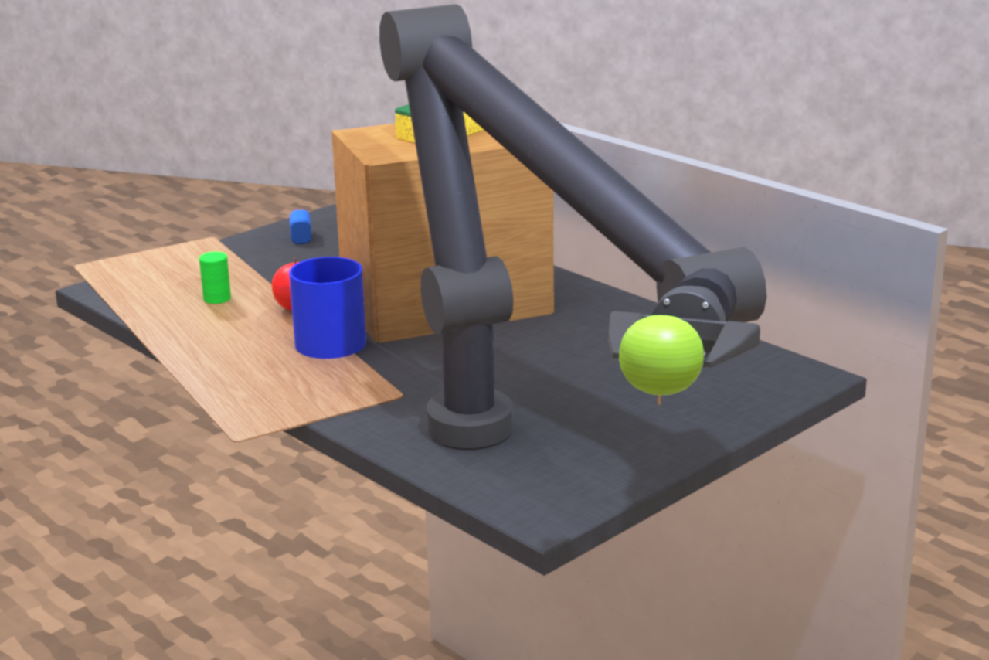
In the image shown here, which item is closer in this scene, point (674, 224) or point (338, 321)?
point (674, 224)

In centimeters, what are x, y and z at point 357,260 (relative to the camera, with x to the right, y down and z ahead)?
(-17.6, -8.9, 198.3)

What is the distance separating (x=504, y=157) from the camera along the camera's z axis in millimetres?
1926

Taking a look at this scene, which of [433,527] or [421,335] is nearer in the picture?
[421,335]

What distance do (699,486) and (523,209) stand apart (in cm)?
47.7

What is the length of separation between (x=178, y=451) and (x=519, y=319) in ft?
5.94

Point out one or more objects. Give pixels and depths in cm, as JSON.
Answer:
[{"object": "mug", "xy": [327, 307], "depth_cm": 189.0}, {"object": "cylinder", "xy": [215, 277], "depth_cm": 206.6}]

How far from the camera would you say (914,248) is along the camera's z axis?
1.88m

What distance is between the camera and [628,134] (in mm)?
4922

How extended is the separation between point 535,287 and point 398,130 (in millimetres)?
269

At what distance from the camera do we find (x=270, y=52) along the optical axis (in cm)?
519.1

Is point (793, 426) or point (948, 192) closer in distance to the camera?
point (793, 426)

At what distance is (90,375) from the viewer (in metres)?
4.02

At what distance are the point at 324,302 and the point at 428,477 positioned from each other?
0.34m

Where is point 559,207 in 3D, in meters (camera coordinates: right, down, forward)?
(0.098, -0.184, 2.321)

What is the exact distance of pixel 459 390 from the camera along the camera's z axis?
1.69 metres

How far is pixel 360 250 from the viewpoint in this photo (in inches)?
77.11

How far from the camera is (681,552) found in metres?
2.35
